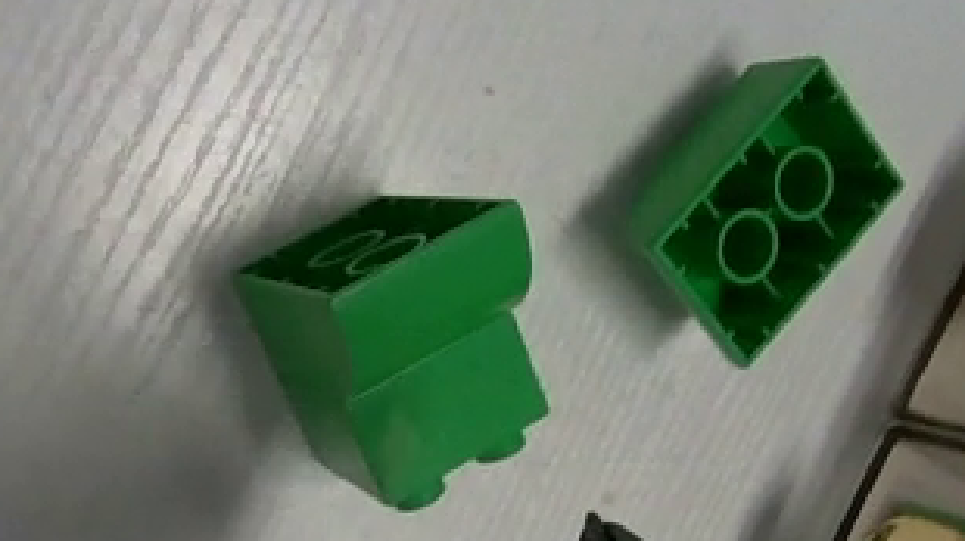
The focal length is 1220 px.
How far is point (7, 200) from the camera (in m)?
0.19
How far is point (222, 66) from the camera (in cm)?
20.1
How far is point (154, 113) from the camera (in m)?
0.20
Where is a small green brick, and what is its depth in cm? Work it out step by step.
Pixel: (767, 194)
Edges: (694, 128), (833, 266)
Apparent size = √((833 - 694)² + (266 - 128)²) = 196 px
Actual size ≈ 3.6 cm
Depth = focal length · actual size / apparent size = 1220 · 3.6 / 196 = 22.4 cm
